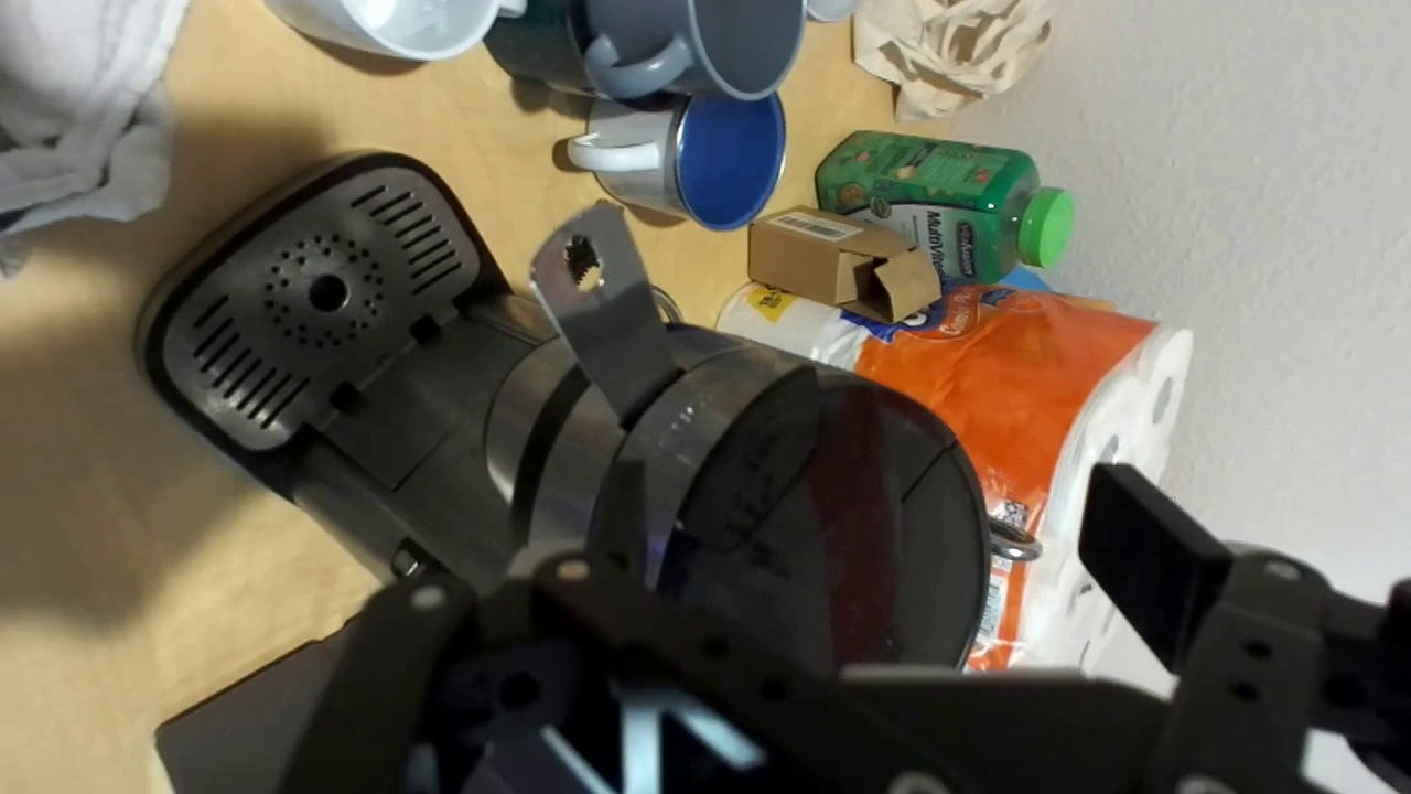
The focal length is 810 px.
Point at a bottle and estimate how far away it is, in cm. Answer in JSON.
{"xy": [926, 203], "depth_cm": 61.8}
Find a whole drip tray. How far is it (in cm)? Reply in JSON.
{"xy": [325, 287], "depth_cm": 39.4}
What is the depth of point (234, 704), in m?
0.421
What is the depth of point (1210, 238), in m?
0.704
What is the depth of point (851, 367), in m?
0.576
